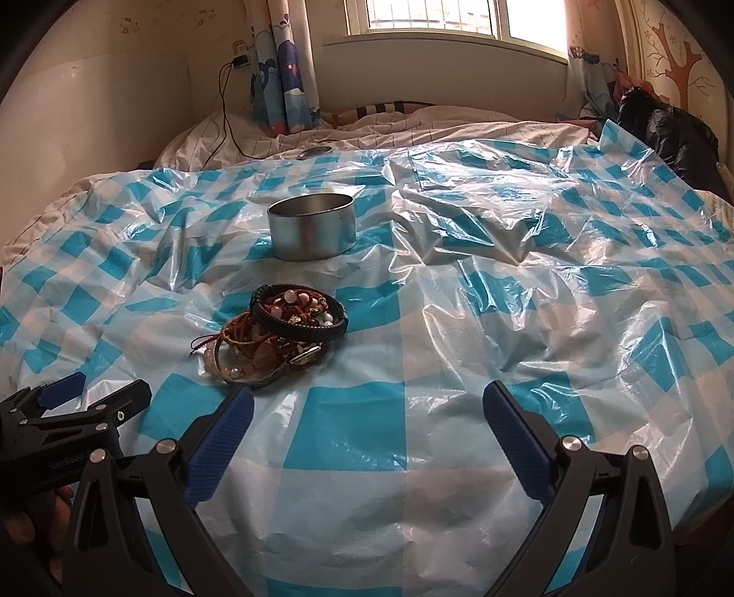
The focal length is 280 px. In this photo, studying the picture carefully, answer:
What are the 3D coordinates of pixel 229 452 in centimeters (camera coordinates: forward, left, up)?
(8.3, 5.0, -5.2)

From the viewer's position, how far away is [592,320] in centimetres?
16.5

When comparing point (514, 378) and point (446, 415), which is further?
point (514, 378)

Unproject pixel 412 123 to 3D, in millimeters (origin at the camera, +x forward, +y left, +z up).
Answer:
(806, -148, 629)

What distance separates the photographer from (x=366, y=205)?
38.1 centimetres

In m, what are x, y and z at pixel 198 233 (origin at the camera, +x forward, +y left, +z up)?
(0.345, 0.246, 0.108)

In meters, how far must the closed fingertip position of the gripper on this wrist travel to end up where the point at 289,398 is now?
0.056

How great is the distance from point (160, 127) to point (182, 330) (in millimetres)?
1130

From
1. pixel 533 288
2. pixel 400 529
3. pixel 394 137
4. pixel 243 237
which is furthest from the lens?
pixel 394 137

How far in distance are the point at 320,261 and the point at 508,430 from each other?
0.237m

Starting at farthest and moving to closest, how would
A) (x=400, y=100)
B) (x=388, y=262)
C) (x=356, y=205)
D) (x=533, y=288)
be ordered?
(x=400, y=100) → (x=356, y=205) → (x=388, y=262) → (x=533, y=288)

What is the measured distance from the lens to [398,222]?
318 mm

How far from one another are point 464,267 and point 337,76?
108.6 centimetres

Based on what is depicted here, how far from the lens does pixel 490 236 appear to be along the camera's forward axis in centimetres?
28.4

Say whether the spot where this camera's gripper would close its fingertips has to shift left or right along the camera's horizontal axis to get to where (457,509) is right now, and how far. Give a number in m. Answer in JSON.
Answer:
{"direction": "right", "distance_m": 0.036}

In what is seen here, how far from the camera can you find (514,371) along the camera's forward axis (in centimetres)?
16.0

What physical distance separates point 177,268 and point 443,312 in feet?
1.129

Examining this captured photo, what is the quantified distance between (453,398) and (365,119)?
101.6 cm

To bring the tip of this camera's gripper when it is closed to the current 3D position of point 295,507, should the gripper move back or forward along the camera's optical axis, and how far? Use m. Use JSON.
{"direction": "back", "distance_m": 0.034}

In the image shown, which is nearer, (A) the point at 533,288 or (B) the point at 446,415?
(B) the point at 446,415

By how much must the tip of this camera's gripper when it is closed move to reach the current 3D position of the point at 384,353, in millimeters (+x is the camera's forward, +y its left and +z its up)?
(47, -9, 8)

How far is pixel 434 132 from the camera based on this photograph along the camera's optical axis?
0.691 metres

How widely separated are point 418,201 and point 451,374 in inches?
10.41

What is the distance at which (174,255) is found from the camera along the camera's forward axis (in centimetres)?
32.9

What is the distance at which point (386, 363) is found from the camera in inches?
6.59

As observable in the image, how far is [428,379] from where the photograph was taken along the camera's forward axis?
14.6cm

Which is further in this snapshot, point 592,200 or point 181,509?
point 592,200
